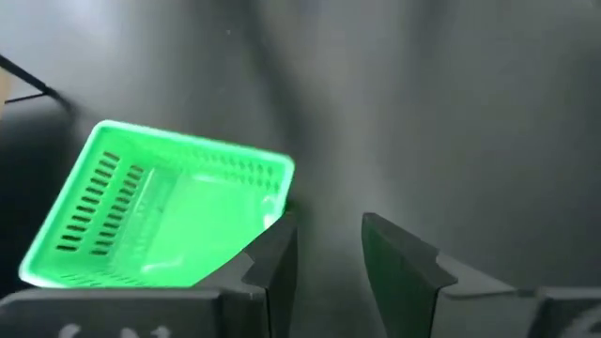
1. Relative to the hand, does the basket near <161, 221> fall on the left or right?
Left
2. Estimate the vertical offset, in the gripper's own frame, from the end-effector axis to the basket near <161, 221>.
6.6 cm down
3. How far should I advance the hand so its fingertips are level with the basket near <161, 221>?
12.1 cm
